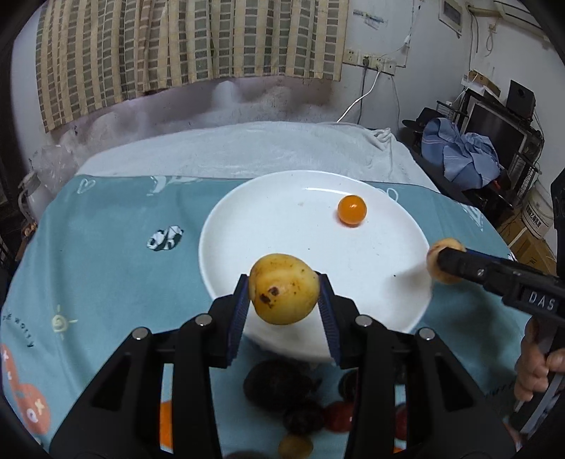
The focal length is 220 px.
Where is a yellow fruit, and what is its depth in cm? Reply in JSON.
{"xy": [283, 284], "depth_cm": 9.9}
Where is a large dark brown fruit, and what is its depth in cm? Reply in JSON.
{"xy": [275, 386], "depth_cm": 12.6}
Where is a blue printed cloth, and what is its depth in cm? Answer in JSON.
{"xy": [110, 260], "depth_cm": 20.8}
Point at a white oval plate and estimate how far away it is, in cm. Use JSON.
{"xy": [373, 263], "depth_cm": 23.1}
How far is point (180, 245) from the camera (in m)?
0.230
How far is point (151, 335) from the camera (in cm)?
6.5
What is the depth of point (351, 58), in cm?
78.9
